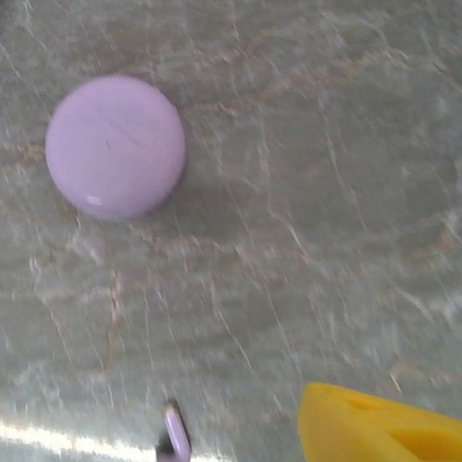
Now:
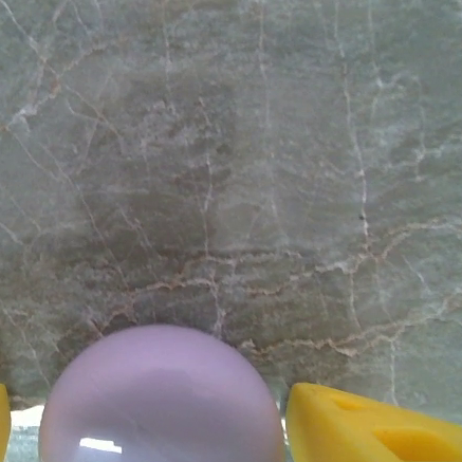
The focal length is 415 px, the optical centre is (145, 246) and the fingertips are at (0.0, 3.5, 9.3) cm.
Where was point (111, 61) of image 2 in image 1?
out of view
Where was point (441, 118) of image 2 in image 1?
out of view
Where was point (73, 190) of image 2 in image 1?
[76, 19]
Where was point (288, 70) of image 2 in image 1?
out of view
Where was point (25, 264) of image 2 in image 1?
[49, 62]
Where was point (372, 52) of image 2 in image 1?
out of view
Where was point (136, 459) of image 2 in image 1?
[97, 129]
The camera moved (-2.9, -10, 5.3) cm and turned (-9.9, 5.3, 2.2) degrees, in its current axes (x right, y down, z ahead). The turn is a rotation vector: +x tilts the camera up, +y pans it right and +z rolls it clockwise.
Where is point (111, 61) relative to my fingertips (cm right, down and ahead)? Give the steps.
In image 1: out of view, so can't triangulate
Depth ~ 7.8 cm
Right of the camera = (x - centre x) * depth / focal length = (111 - 145) * 7.8 / 415 = -0.6 cm
Down from the camera = (y - centre y) * depth / focal length = (61 - 246) * 7.8 / 415 = -3.5 cm
Offset = (right, down, depth) - fingertips = (-0.6, -3.5, 7.8) - (0.0, 3.5, 9.3) = (-0.6, -7.0, -1.5) cm
If I closed now, would that point be between the fingertips? no
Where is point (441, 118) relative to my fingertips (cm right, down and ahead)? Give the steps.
In image 1: out of view, so can't triangulate
Depth ~ 7.9 cm
Right of the camera = (x - centre x) * depth / focal length = (441 - 145) * 7.9 / 415 = 5.6 cm
Down from the camera = (y - centre y) * depth / focal length = (118 - 246) * 7.9 / 415 = -2.4 cm
Offset = (right, down, depth) - fingertips = (5.6, -2.4, 7.9) - (0.0, 3.5, 9.3) = (5.6, -5.9, -1.4) cm
If I closed now, would that point be between the fingertips? no
